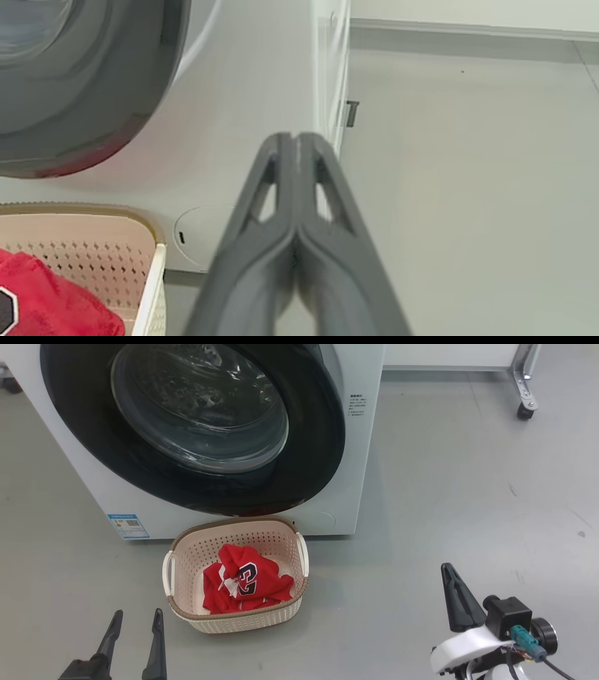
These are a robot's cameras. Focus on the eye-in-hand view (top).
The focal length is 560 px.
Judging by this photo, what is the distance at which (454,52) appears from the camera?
1.149 meters

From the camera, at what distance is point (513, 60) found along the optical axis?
3.650 feet

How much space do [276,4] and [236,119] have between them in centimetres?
11.7

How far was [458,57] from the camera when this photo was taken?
1132mm

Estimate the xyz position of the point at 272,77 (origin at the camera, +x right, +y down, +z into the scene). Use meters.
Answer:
(-0.025, -0.078, 0.465)

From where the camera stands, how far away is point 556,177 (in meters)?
0.829

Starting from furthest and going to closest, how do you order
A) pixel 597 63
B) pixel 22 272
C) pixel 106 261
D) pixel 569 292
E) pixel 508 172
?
pixel 597 63 > pixel 508 172 > pixel 569 292 > pixel 106 261 > pixel 22 272

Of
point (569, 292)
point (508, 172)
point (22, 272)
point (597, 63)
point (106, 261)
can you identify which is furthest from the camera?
point (597, 63)

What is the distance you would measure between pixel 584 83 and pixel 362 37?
0.443 meters

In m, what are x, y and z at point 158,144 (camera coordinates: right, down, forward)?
(-0.136, -0.024, 0.522)

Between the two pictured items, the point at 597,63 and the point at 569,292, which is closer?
the point at 569,292

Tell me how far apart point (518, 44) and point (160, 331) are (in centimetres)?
96.9

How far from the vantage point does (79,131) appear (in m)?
0.453

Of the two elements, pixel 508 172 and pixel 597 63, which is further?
pixel 597 63

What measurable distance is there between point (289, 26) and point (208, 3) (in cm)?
6.8

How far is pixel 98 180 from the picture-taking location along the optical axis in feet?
1.842

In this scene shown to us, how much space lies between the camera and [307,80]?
46.2 centimetres

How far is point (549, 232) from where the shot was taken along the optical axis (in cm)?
74.3

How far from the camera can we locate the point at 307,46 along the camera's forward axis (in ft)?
1.454

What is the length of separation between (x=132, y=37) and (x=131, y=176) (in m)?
0.202

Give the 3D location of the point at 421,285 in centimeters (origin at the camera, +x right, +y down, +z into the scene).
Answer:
(14.1, 13.7, 67.1)

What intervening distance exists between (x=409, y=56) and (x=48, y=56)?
836 millimetres
